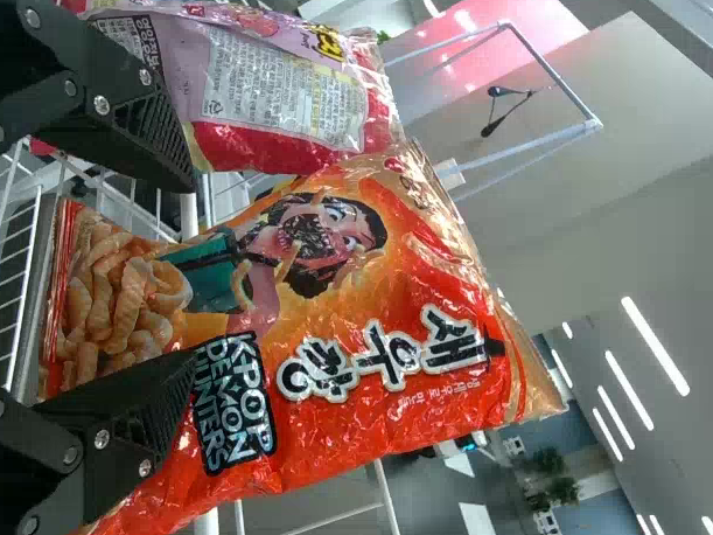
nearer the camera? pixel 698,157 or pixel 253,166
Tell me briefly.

Pixel 253,166.

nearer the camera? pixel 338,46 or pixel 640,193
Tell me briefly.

Pixel 338,46.

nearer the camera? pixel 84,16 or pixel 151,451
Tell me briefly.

Pixel 151,451.

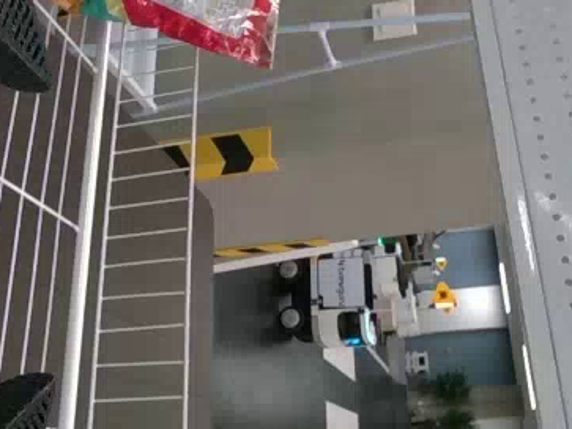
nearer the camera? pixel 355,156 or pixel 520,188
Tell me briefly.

Pixel 520,188.

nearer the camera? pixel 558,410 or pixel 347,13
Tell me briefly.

Pixel 558,410.

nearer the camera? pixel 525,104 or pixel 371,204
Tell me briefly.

Pixel 525,104.

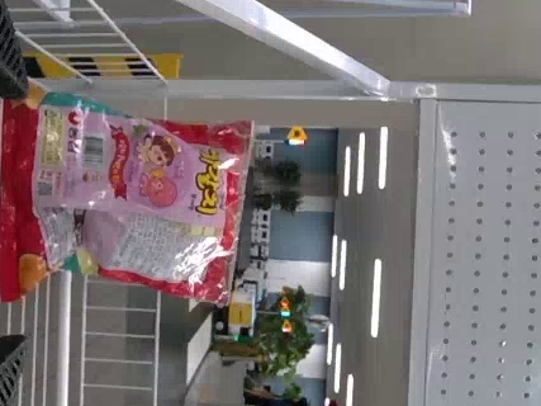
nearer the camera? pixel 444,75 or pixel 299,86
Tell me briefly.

Pixel 299,86.

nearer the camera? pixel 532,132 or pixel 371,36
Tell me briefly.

Pixel 532,132.

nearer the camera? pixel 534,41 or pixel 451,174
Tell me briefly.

Pixel 451,174.

